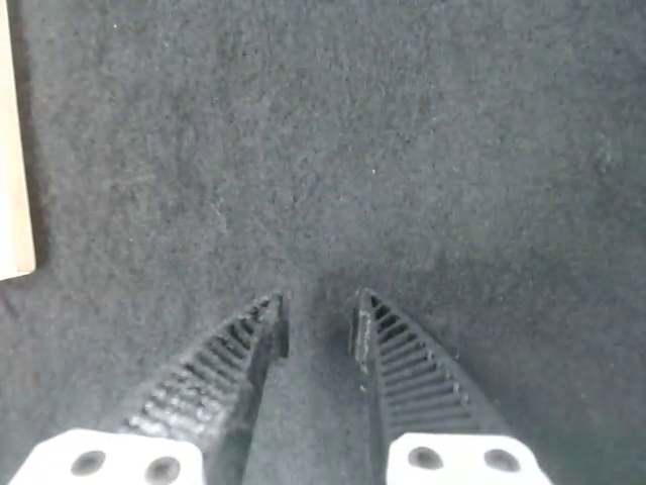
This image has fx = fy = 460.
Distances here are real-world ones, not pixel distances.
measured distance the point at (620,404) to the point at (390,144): 9.3 centimeters
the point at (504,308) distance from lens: 12.8 centimeters
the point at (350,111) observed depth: 13.8 centimeters
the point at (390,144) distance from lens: 13.7 centimeters
